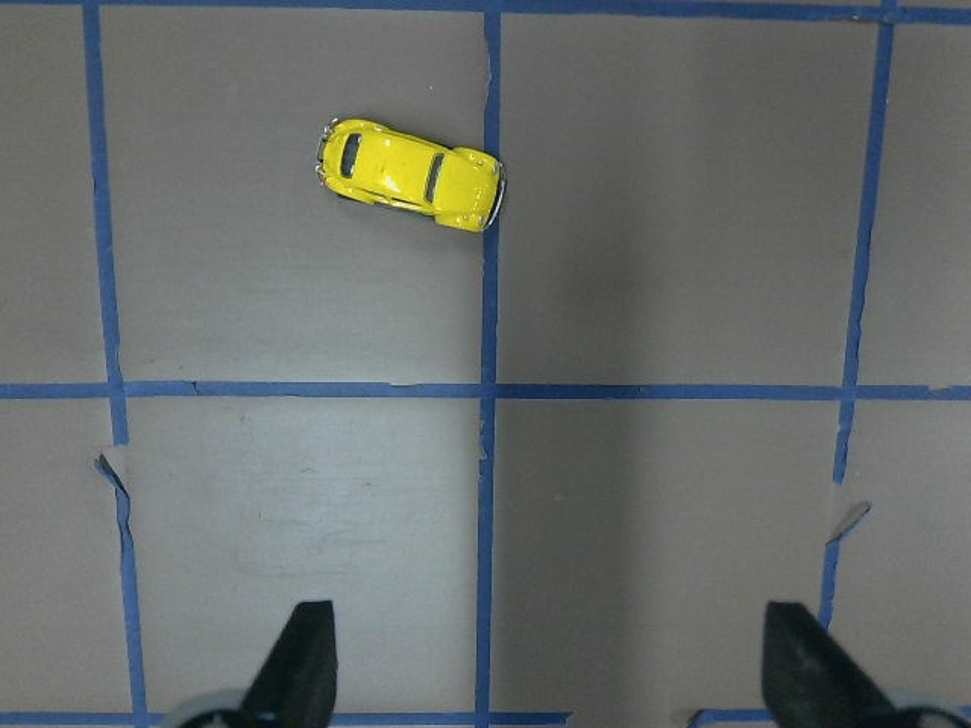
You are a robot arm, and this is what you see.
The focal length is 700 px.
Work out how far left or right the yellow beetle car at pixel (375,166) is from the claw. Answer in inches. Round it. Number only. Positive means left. 3
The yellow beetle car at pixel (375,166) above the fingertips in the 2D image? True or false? True
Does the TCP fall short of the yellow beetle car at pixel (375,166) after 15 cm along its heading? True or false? True
